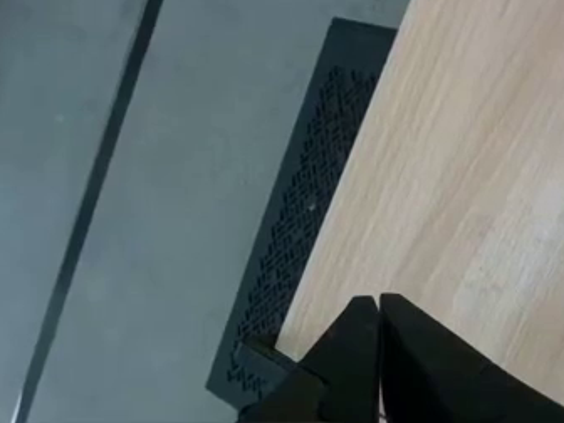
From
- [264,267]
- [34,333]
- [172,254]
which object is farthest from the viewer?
[34,333]

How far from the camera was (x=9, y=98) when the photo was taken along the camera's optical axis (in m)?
2.13

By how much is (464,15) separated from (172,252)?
1.43 metres

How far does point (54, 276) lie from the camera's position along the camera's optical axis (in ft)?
6.21

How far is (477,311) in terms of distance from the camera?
24.2 cm

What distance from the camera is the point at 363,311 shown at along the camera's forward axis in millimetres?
96

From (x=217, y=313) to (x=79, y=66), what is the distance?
103.2 cm

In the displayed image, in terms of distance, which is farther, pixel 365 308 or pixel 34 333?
pixel 34 333

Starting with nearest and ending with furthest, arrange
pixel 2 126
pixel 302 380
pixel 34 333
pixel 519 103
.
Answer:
pixel 302 380, pixel 519 103, pixel 34 333, pixel 2 126

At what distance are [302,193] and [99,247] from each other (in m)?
1.24

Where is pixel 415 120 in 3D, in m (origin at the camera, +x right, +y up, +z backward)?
(0.067, 0.045, -0.268)

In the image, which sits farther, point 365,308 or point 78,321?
point 78,321

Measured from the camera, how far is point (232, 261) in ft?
4.85

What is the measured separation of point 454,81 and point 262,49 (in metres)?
1.30

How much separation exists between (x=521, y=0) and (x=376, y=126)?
0.09 meters

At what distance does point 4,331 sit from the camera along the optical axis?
2.01m

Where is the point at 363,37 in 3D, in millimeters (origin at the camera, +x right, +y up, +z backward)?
(105, 220, -689)

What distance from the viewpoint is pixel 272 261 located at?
726 mm

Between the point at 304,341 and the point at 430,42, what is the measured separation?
167mm

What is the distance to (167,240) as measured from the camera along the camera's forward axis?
1628mm

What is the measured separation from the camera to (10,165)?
208.9cm

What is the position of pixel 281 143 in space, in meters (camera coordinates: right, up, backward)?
(0.001, 0.176, -1.428)

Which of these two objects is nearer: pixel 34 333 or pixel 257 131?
pixel 257 131
